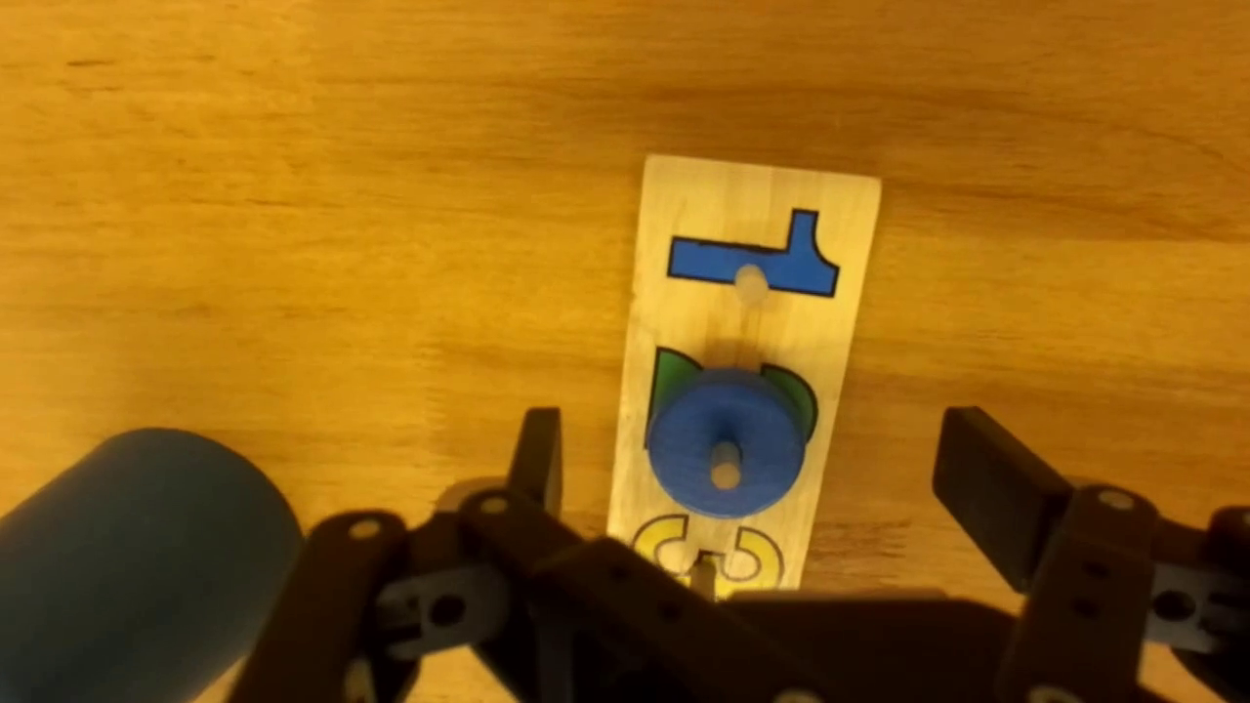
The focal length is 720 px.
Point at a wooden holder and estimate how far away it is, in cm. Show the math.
Pixel: (830, 255)
Opposite edges: (623, 366), (841, 390)
Apparent span = √((841 - 623)² + (390 - 366)²) = 219 px
Physical span ≈ 5.6 cm
Depth = focal length × physical span / apparent span = 720 × 5.6 / 219 = 18.4 cm
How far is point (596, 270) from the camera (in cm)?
18.3
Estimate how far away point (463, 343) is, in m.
0.193
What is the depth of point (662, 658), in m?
0.076
